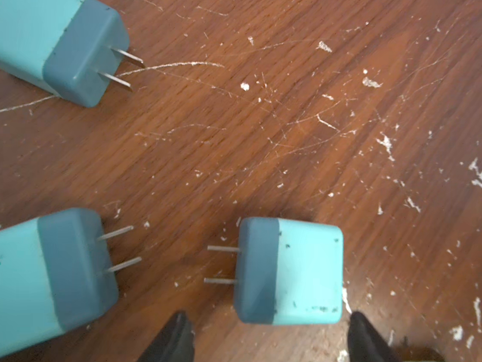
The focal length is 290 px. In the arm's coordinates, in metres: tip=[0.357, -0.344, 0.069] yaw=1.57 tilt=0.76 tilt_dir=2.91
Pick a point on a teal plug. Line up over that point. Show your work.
Teal plug: at (287, 269)
Spot straight below the gripper: (253, 302)
Gap right in the image ≈ 0.014 m
Gap up in the image ≈ 0.012 m
Image right, in the arm's axes = (cos(yaw), sin(yaw)) = (cos(1.57), sin(1.57)) = (0.001, 1.000)
Image up, in the arm's axes = (-sin(yaw), cos(yaw)) = (-1.000, 0.001)
Move = gap right · image right + gap up · image up = 0.014 · (0.001, 1.000) + 0.012 · (-1.000, 0.001) = (-0.012, 0.014) m
New position = tip + move = (0.357, -0.344) + (-0.012, 0.014) = (0.345, -0.330) m
Distance to move = √((-0.012)² + 0.014²) = 0.018 m
Lined up already (within 0.02 m)? 0.018 < 0.02, so yes
